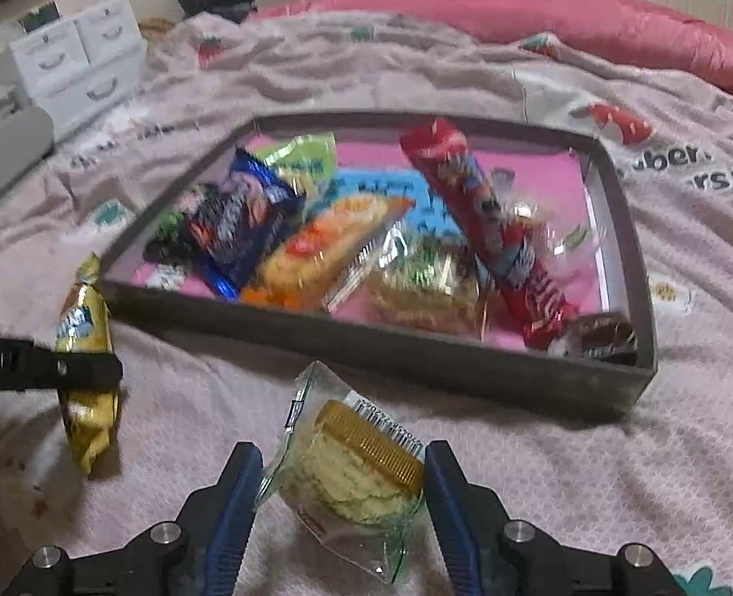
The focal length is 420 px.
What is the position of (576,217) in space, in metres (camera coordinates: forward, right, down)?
(0.244, 0.136, -0.055)

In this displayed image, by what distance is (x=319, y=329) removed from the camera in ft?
0.569

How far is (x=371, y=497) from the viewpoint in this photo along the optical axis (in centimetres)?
10.4

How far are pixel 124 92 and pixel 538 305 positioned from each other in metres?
1.650

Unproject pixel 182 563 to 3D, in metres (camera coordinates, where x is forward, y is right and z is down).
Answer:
(0.063, -0.035, 0.051)

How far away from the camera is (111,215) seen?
0.344m

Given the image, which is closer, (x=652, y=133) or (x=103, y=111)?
(x=652, y=133)

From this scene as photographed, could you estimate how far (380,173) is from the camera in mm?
303

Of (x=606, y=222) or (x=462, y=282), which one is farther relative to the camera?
(x=606, y=222)

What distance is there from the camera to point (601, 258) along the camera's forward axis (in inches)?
8.57

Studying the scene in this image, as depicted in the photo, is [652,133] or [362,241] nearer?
[362,241]

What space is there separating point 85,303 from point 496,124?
31.3 cm

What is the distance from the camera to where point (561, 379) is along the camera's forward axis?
147 mm

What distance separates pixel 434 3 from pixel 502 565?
2.579 feet

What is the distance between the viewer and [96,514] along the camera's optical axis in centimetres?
14.0

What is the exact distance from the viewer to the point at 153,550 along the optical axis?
6.2 cm

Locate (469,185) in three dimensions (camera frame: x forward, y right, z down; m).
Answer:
(0.171, 0.044, -0.049)

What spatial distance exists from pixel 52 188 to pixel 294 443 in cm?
45.4

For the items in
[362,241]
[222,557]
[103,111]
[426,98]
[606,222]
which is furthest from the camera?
[103,111]

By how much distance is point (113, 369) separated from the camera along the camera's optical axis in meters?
0.176

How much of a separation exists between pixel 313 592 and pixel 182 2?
248.5 centimetres

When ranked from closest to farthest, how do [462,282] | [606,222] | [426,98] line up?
1. [462,282]
2. [606,222]
3. [426,98]

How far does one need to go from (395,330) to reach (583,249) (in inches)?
4.68
